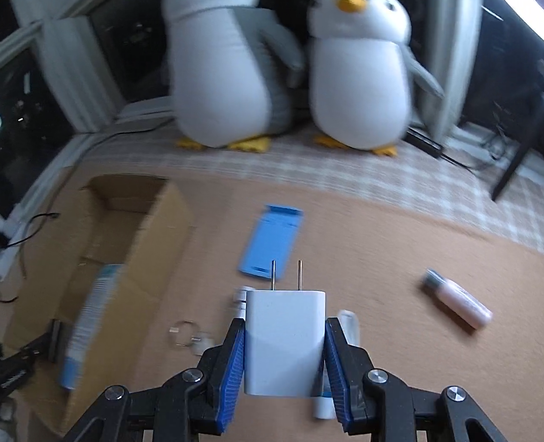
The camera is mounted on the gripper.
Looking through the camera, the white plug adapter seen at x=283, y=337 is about 3.7 inches away.
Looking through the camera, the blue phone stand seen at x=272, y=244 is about 9.6 inches away.
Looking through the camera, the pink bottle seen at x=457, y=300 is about 6.6 inches away.
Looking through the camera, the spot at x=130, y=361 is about 7.4 inches away.
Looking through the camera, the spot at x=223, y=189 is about 12.1 inches away.
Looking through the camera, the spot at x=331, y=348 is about 3.4 inches away.
